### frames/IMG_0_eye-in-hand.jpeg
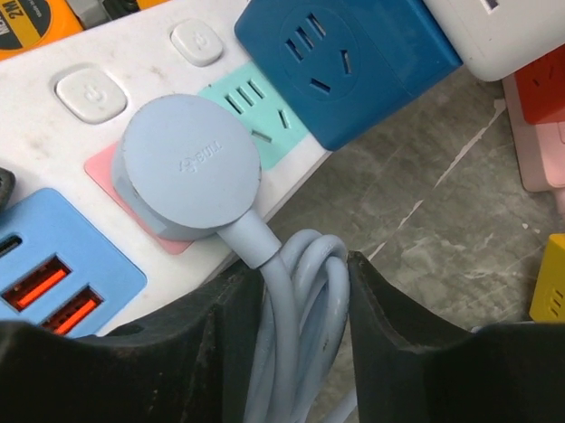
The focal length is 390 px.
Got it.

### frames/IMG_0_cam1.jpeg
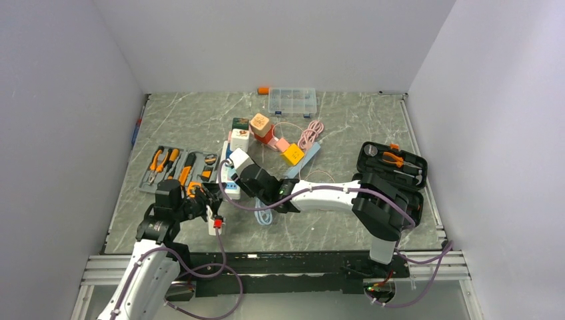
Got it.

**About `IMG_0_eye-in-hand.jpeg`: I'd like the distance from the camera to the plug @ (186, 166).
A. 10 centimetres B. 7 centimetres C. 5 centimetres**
A

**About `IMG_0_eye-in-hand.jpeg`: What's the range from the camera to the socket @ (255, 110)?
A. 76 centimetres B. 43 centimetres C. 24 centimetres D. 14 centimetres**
D

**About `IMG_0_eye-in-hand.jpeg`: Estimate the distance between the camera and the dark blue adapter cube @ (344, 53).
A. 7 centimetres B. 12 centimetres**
B

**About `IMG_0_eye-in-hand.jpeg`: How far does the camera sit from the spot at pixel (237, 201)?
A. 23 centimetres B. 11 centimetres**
B

